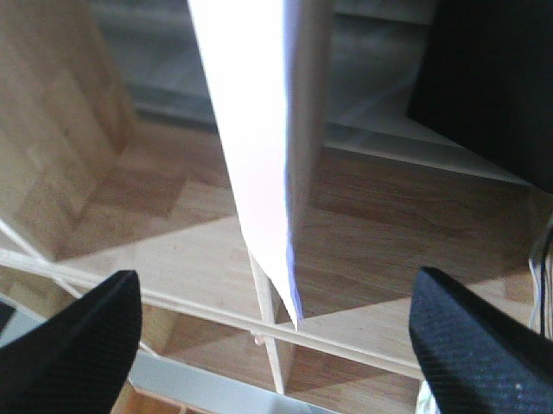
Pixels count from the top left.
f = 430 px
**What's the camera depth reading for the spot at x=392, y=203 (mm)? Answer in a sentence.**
The image puts the spot at x=392, y=203 at a depth of 657 mm.

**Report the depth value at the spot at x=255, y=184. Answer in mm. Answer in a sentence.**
The distance from the camera to the spot at x=255, y=184 comes out to 186 mm.

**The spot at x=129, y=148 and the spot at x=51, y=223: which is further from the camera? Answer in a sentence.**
Between the spot at x=129, y=148 and the spot at x=51, y=223, the one lying at greater depth is the spot at x=129, y=148.

